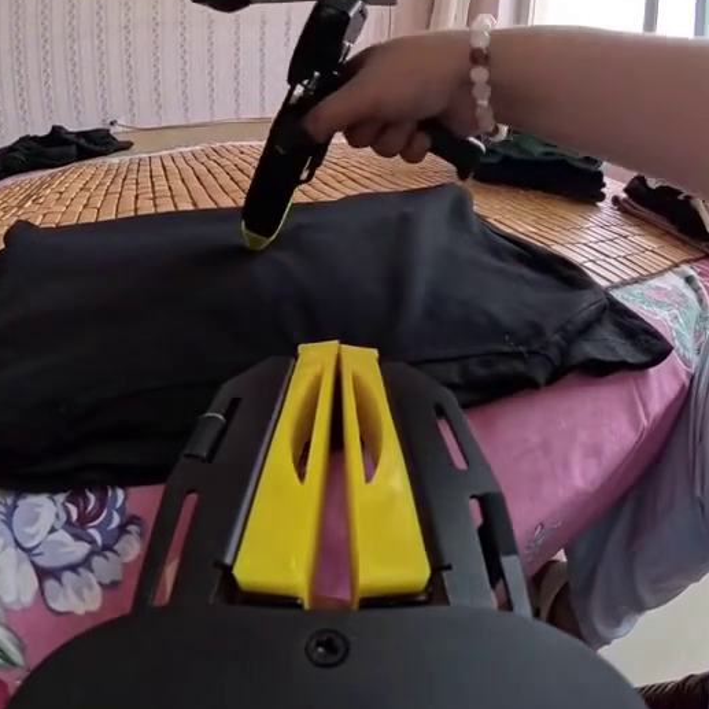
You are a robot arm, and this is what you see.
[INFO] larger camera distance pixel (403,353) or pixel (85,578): Pixel (403,353)
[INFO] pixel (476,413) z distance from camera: 23.0 centimetres
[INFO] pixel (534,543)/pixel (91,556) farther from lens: Pixel (534,543)
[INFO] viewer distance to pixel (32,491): 14.2 centimetres
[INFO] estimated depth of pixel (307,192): 61.8 centimetres
